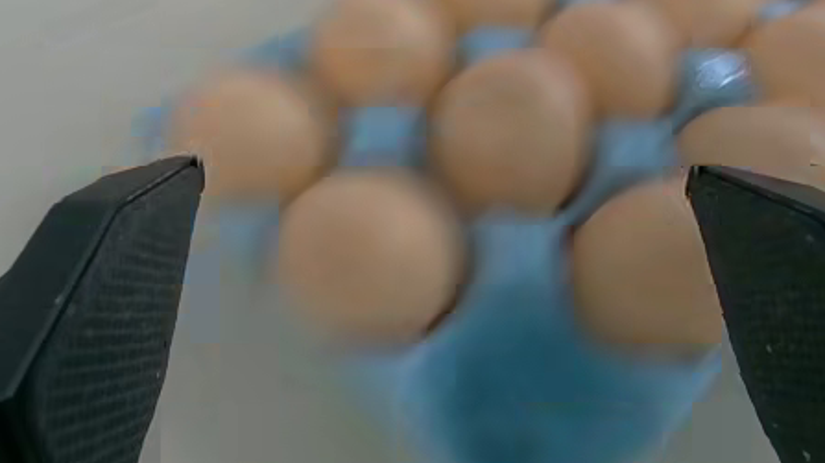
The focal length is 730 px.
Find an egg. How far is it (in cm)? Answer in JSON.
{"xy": [370, 242], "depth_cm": 14.7}
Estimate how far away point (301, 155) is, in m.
0.174
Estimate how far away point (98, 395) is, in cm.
6.8
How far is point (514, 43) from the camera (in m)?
0.208
